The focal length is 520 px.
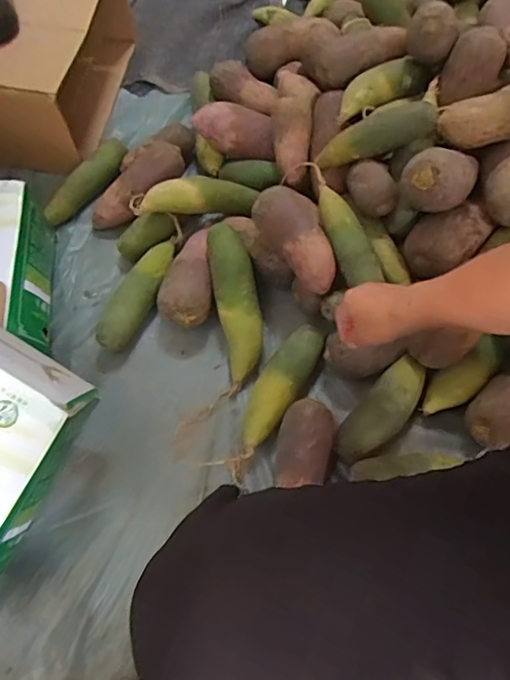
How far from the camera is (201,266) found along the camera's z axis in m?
0.76

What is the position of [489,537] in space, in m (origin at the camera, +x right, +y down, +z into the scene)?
(0.148, 0.125, 0.325)

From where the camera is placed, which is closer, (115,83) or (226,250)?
(226,250)

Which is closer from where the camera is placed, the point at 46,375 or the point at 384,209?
the point at 46,375

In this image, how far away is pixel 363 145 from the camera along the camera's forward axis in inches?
29.11

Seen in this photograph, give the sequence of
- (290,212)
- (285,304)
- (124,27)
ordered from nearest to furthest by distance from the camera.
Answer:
(290,212)
(285,304)
(124,27)

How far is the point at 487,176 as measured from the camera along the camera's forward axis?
0.71 metres

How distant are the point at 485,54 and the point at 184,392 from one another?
62.4cm

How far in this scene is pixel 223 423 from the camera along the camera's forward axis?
0.74 metres

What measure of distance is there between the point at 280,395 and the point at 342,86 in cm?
50.9

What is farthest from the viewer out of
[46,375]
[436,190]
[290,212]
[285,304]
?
[285,304]

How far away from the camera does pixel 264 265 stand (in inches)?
30.33

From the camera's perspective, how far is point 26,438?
1.692ft

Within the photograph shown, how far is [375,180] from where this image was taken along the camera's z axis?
28.04 inches

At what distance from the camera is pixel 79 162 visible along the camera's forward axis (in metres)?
0.89

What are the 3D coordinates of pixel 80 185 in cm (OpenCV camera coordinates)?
(-29.6, -26.2, 87.4)

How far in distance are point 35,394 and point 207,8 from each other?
970 millimetres

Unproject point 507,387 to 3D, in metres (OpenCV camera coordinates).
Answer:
(0.327, 0.062, 0.668)

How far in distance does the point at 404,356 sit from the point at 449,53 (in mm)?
439

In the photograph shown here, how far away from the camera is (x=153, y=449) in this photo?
726 mm

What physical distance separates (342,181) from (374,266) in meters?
0.18

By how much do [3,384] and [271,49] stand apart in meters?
0.79
